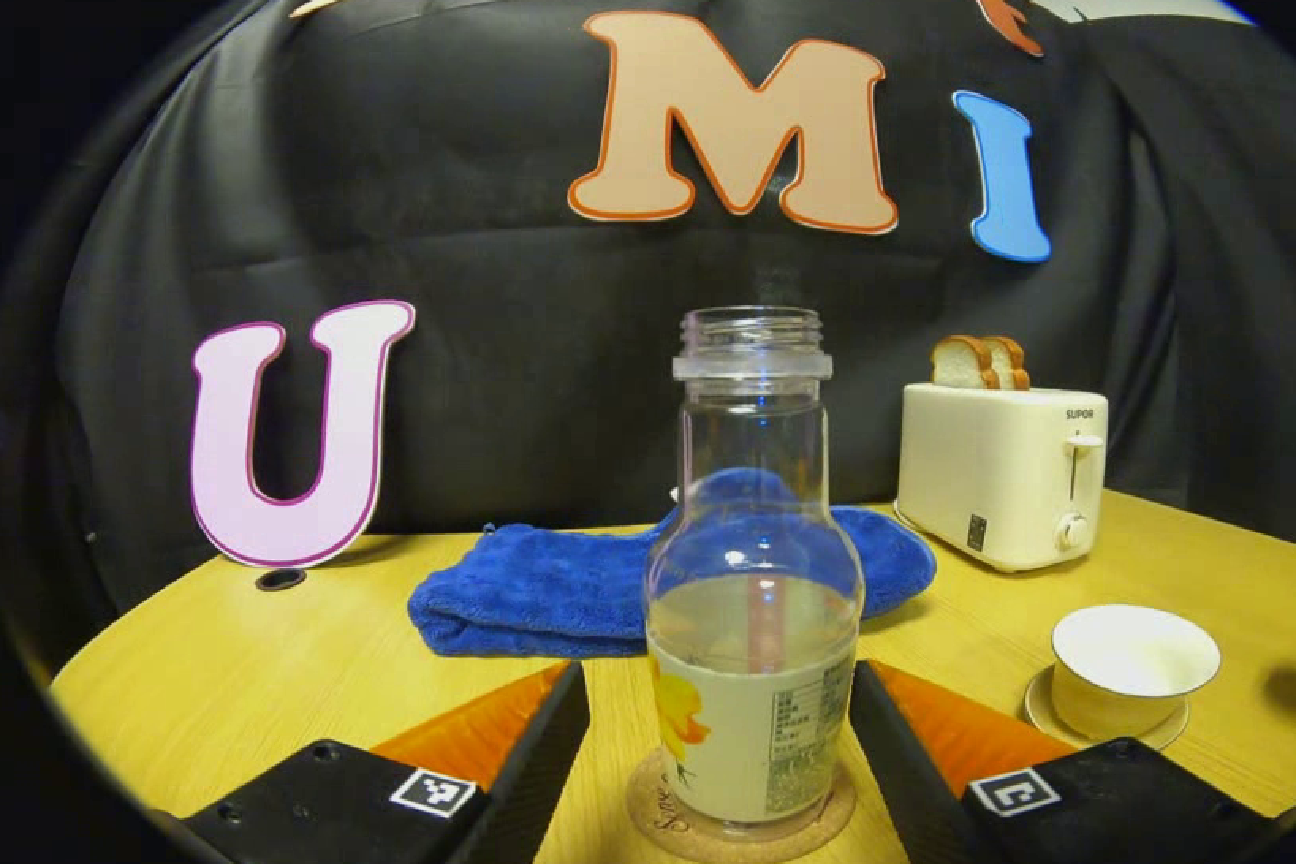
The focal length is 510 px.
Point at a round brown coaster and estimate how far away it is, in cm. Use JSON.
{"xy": [663, 826], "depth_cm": 14.4}
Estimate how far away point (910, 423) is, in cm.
56.1
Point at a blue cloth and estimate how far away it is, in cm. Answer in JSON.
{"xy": [543, 592], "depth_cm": 31.1}
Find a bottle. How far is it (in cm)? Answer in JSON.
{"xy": [755, 573], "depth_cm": 11.2}
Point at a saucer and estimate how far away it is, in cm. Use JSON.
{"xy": [1035, 711], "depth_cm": 18.5}
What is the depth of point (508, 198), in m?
0.455
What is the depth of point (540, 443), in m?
0.551
